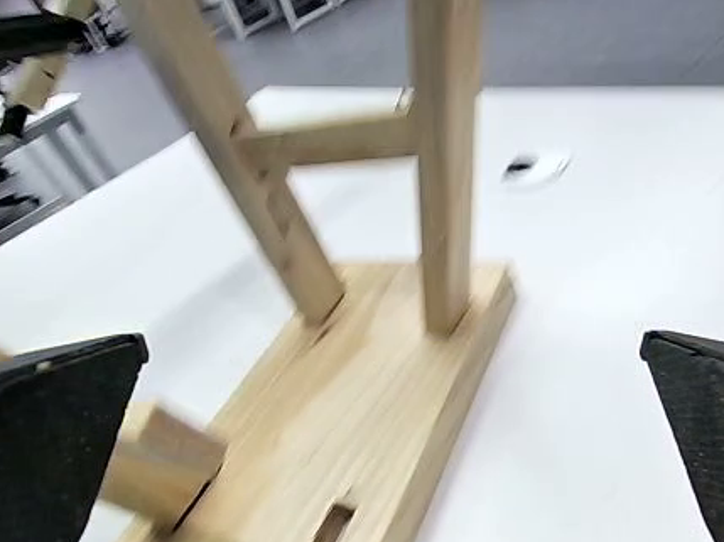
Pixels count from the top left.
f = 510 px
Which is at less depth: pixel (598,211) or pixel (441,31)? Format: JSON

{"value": "pixel (441,31)"}

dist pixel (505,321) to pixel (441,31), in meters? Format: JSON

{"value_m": 0.183}

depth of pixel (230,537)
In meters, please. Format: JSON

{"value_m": 0.235}

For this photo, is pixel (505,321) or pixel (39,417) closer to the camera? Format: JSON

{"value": "pixel (39,417)"}

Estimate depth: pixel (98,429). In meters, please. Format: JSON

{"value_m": 0.082}

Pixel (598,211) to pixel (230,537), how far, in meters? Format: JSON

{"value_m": 0.319}

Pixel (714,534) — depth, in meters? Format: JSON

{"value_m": 0.073}

